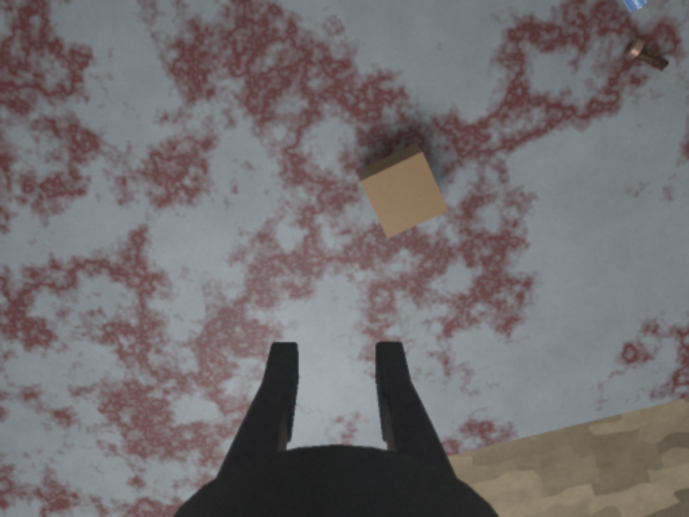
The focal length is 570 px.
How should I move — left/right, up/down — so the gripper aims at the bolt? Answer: right 20.4 centimeters; up 9.2 centimeters
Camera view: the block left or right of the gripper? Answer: right
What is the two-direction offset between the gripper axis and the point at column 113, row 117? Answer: left 15.7 centimeters; up 5.1 centimeters
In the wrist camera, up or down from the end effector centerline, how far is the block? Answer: up 0.6 centimeters
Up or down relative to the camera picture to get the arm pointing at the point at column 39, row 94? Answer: up
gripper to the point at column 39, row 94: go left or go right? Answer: left
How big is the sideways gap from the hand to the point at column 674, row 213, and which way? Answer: right 25.0 centimeters
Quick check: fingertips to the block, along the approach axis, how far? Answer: 22.0 centimeters
